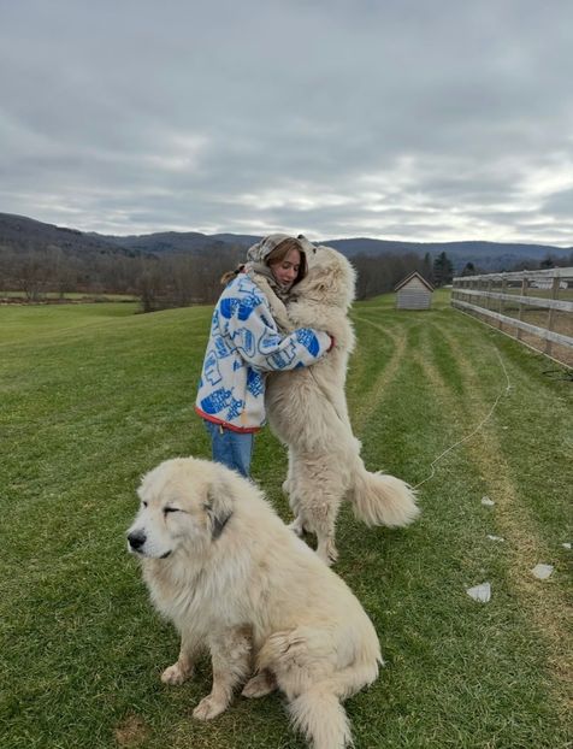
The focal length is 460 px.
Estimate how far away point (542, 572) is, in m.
3.785
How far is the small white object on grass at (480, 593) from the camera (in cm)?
358.2
